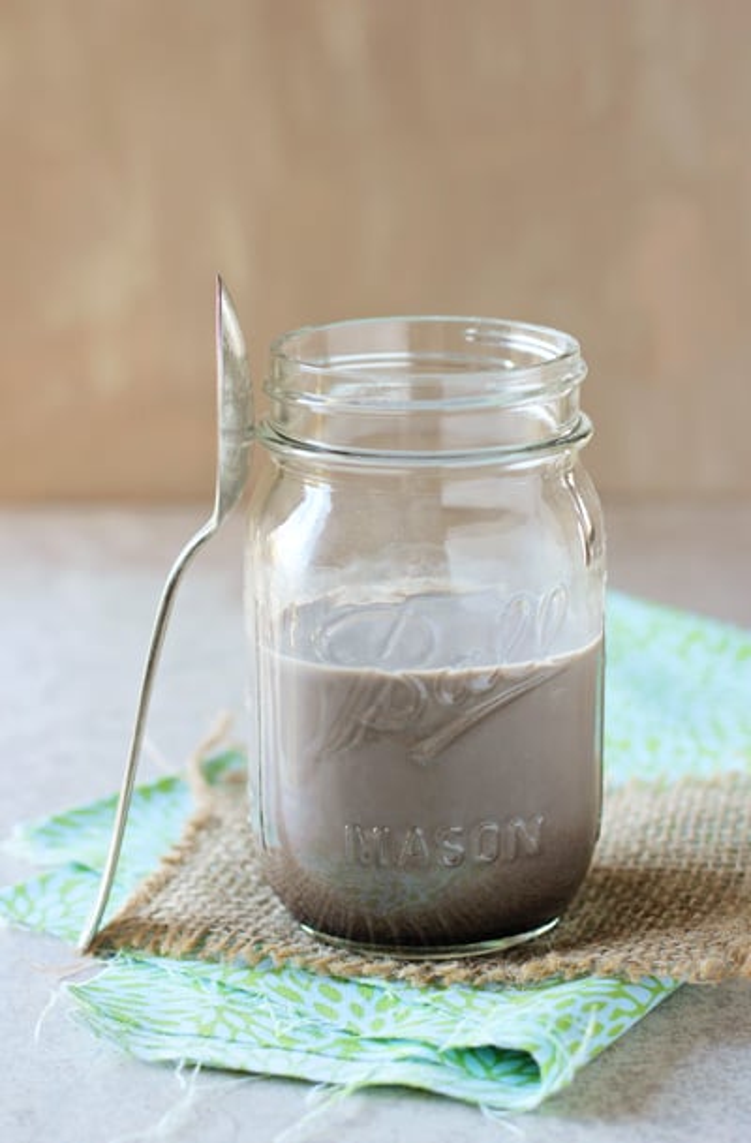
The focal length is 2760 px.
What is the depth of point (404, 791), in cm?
59.0
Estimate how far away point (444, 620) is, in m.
0.598
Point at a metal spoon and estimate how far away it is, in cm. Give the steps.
Pixel: (226, 502)
Endpoints: (85, 946), (226, 288)
Apparent size = sqrt((226 - 85)^2 + (946 - 288)^2) = 673 px
Physical size ≈ 14.7 cm
Depth = focal length * physical size / apparent size = 2760 * 14.7 / 673 = 60.3 cm
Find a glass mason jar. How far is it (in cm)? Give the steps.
Pixel: (427, 633)
Endpoints: (427, 318), (427, 954)
Apparent size = 954 - 318 = 636 px
Physical size ≈ 13.8 cm
Depth = focal length * physical size / apparent size = 2760 * 13.8 / 636 = 59.9 cm
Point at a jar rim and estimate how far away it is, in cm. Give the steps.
Pixel: (423, 344)
Endpoints: (273, 363), (581, 355)
Apparent size = sqrt((581 - 273)^2 + (363 - 355)^2) = 308 px
Physical size ≈ 7.1 cm
Depth = focal length * physical size / apparent size = 2760 * 7.1 / 308 = 63.6 cm
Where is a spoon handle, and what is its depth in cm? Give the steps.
Pixel: (139, 729)
Endpoints: (87, 950), (211, 518)
Apparent size = sqrt((211 - 87)^2 + (950 - 518)^2) = 449 px
Physical size ≈ 10.0 cm
Depth = focal length * physical size / apparent size = 2760 * 10.0 / 449 = 61.5 cm
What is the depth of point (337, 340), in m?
0.630
